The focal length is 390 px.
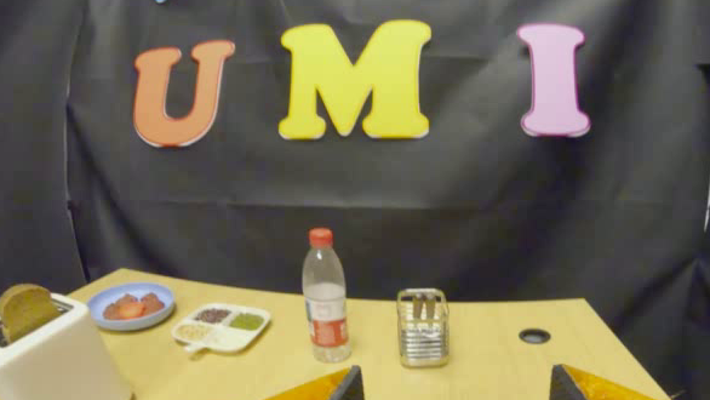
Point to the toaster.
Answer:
(46,372)

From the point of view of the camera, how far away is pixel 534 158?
0.823 m

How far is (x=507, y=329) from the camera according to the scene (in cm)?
62.4

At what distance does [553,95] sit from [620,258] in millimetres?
498

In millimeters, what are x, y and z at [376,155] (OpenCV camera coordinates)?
(47, -116, 901)

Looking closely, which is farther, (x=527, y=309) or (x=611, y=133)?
(x=611, y=133)

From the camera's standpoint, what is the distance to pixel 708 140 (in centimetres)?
64.1

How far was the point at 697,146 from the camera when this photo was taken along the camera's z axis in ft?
2.155

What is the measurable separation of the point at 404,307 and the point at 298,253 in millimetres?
437

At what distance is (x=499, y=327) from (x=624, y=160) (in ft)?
1.797

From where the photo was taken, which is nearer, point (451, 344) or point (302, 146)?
point (451, 344)

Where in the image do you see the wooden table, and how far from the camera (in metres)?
(459, 384), 0.478 metres

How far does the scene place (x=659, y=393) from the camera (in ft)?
1.124

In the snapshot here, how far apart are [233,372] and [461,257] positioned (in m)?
0.606

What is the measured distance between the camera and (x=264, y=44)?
90.9 centimetres

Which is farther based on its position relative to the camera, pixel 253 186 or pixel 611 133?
pixel 253 186

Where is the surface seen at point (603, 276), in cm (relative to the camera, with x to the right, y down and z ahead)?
(60.7, 22.9, 81.2)

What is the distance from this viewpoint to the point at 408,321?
1.795ft

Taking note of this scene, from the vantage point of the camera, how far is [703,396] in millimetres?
545
